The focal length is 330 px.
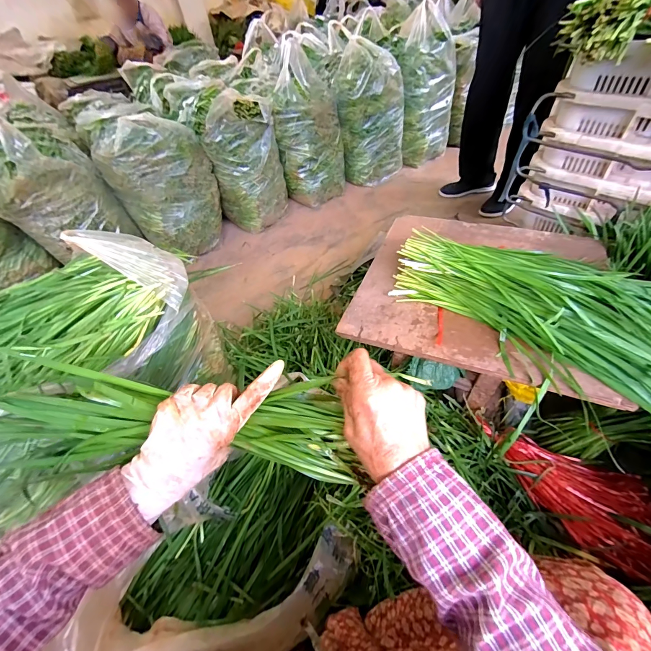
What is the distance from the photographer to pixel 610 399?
0.445 metres

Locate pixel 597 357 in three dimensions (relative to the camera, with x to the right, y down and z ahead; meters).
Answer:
(0.385, 0.045, 0.463)

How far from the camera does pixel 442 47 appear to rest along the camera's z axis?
57.46 inches

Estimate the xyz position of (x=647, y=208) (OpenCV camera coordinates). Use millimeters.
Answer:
(635, -231, 645)

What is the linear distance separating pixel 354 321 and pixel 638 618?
0.454m

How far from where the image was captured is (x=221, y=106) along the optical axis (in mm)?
1126

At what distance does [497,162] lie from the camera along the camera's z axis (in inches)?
57.01

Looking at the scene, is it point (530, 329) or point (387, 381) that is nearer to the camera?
point (387, 381)

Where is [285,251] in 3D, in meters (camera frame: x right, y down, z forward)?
(-0.169, -0.318, 1.396)

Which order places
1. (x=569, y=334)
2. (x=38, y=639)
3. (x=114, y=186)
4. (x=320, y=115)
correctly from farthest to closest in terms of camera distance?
(x=320, y=115), (x=114, y=186), (x=569, y=334), (x=38, y=639)

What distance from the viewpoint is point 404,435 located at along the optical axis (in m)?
0.273

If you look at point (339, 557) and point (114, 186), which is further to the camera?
point (114, 186)

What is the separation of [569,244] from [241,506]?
0.879m

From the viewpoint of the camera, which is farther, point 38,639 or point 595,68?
point 595,68

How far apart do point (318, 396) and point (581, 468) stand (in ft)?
2.065

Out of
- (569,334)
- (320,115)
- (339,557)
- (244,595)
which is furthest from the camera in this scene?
(320,115)

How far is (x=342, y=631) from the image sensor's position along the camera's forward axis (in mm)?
436

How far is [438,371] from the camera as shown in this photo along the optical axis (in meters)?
0.663

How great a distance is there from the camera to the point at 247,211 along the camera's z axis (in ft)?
4.633

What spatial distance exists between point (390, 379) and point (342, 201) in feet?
4.878

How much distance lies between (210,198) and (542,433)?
53.24 inches

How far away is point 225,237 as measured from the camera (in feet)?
4.848

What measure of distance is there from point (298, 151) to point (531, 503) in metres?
1.460
